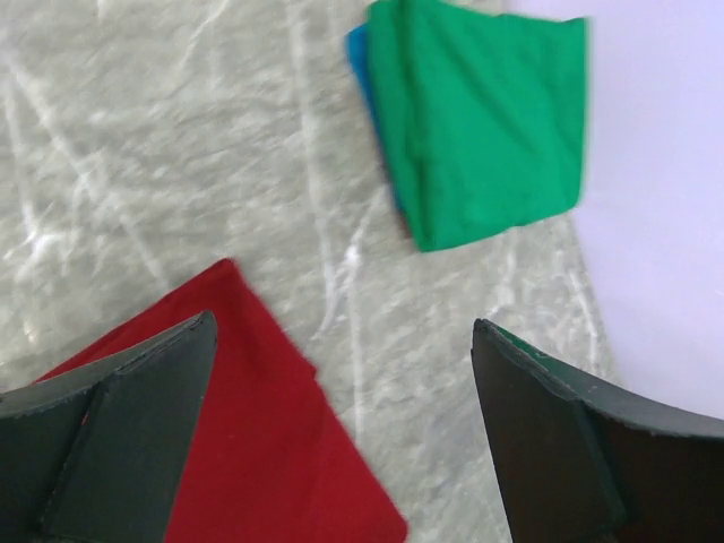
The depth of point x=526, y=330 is 0.514 m.
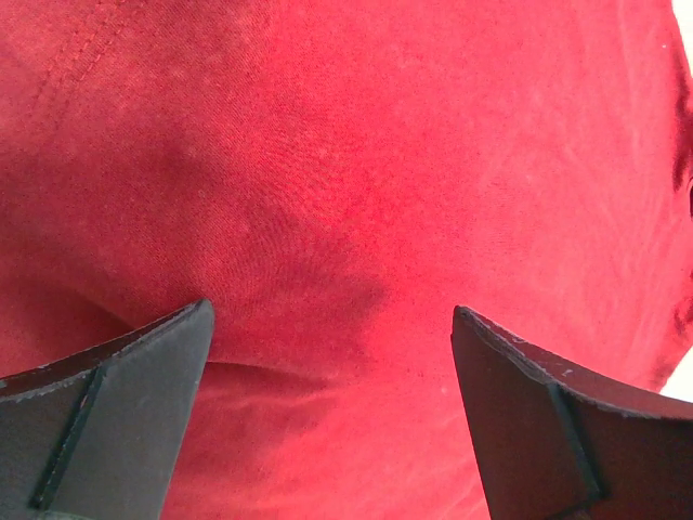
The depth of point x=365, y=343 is 0.201 m.
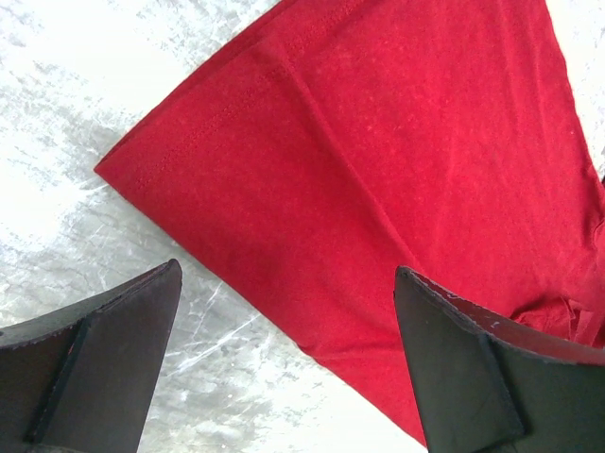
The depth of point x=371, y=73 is 0.261 m.
